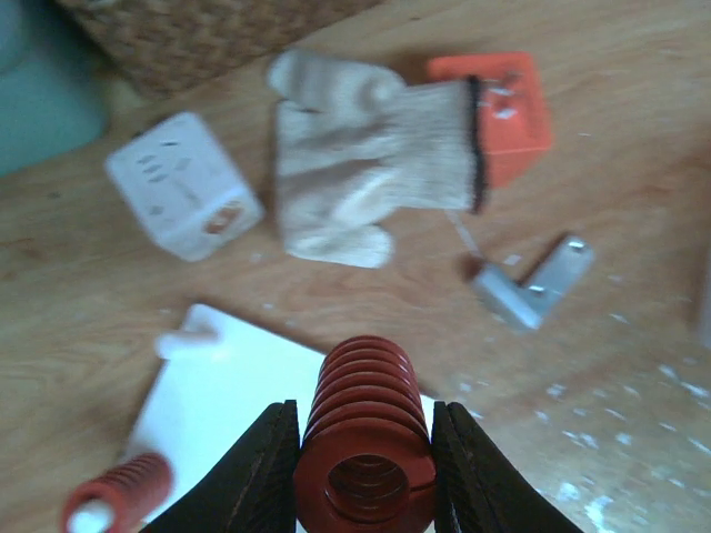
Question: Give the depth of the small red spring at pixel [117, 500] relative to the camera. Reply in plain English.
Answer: Looks like 19.1 centimetres.

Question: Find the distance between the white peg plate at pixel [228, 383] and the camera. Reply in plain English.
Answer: 24.9 centimetres.

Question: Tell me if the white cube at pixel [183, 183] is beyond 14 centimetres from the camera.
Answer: Yes.

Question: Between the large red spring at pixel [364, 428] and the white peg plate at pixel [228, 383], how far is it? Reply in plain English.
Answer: About 18.7 centimetres.

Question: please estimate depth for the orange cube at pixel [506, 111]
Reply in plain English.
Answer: 23.2 centimetres.

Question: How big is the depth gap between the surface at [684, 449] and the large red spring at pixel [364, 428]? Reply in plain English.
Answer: Approximately 17.9 centimetres.

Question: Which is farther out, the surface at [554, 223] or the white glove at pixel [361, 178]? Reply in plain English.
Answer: It's the surface at [554, 223].

